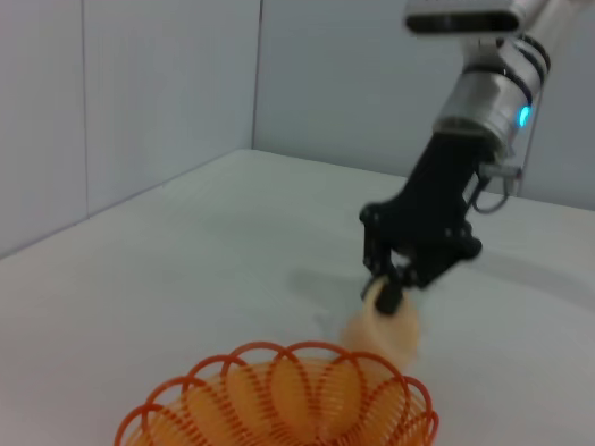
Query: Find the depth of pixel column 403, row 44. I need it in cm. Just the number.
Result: 95.7
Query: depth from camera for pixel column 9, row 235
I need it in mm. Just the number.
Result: 619
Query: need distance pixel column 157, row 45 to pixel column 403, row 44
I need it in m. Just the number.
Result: 0.356
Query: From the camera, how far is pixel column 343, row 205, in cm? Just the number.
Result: 84.1
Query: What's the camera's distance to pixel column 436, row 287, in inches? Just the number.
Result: 26.0
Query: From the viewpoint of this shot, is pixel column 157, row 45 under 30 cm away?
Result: no
